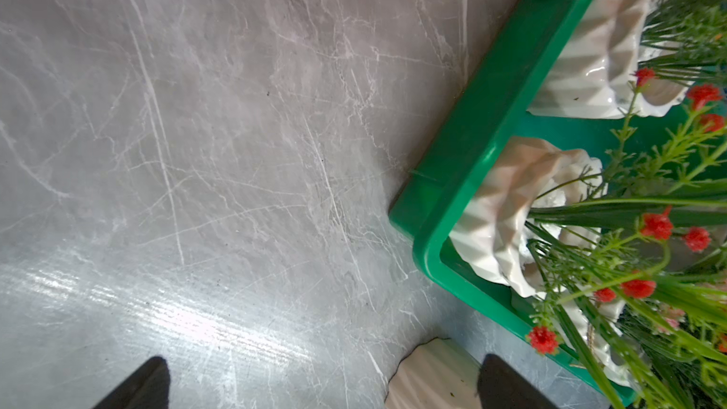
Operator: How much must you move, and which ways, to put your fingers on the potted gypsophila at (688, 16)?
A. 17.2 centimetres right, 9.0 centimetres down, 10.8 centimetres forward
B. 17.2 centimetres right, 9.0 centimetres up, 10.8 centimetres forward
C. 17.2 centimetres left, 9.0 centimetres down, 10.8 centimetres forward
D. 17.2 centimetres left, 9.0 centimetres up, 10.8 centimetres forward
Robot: B
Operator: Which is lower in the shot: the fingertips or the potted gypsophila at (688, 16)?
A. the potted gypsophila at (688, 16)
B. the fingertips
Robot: B
